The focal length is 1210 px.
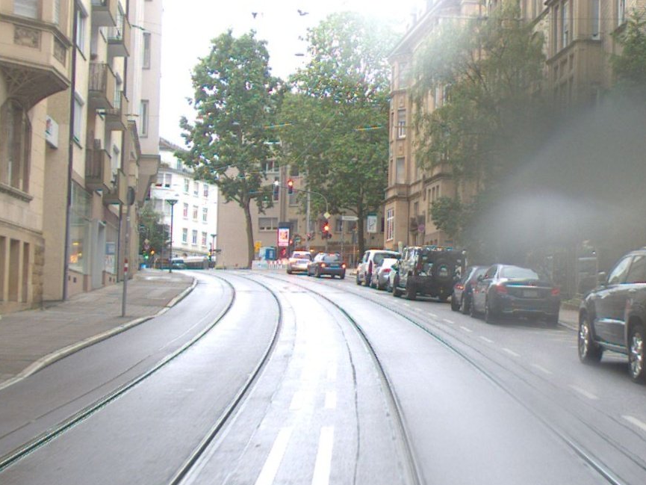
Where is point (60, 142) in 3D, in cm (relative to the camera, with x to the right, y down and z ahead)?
(-737, -270, 3534)

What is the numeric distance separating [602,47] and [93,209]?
20131mm

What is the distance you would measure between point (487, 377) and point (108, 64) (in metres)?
32.7

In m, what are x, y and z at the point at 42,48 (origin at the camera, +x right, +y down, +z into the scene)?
(-6.27, -4.16, 28.27)

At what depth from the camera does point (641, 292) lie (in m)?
15.9

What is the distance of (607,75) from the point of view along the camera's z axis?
4558cm

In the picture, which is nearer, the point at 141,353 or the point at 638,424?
the point at 638,424

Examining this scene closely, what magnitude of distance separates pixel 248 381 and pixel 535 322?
15.9 m

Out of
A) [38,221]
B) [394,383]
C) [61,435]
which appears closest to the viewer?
[61,435]

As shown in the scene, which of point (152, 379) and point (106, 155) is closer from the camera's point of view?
point (152, 379)

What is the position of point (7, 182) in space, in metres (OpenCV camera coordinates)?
(-7.11, -1.28, 28.41)

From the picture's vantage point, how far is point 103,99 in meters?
39.5

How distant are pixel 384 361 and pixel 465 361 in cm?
124

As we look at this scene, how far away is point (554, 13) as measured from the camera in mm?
50102

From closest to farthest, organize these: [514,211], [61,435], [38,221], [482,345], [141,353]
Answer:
1. [61,435]
2. [141,353]
3. [482,345]
4. [38,221]
5. [514,211]

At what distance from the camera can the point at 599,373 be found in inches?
668

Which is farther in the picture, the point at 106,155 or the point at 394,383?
the point at 106,155

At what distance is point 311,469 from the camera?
931 centimetres

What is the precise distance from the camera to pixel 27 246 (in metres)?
30.0

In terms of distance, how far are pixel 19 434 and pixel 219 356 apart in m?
8.51

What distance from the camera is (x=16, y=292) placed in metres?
29.5

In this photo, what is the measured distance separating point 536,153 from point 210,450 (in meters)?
48.4

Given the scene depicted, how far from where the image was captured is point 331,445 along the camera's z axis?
34.7ft
